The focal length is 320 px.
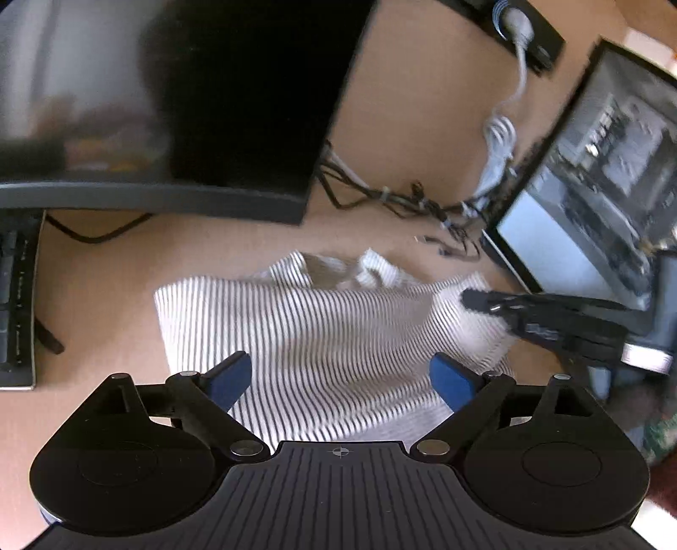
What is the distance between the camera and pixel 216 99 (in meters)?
0.126

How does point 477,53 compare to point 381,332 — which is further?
point 477,53

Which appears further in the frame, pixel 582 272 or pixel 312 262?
pixel 582 272

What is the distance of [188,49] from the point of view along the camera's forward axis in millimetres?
104

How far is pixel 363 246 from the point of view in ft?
1.141

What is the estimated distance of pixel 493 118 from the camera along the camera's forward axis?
0.377 meters

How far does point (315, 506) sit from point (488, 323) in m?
0.238

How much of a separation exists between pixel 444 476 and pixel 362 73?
0.373 m

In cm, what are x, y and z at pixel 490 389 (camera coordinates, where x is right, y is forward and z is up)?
(4.6, 8.4, -3.4)

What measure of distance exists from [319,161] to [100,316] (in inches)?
7.36

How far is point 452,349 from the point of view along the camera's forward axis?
0.244 m

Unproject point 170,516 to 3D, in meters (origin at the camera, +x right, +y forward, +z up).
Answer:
(-0.028, 0.036, -0.040)

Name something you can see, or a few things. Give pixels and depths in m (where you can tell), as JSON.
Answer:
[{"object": "dark curved monitor", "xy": [169, 106], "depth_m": 0.120}, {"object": "black keyboard", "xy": [17, 305]}, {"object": "glass-sided computer case", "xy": [593, 191]}]

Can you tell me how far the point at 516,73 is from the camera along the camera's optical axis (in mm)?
332

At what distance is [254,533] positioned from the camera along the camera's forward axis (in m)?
0.036

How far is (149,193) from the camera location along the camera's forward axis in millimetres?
145

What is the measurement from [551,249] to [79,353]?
0.523m

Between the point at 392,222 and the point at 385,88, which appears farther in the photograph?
the point at 392,222
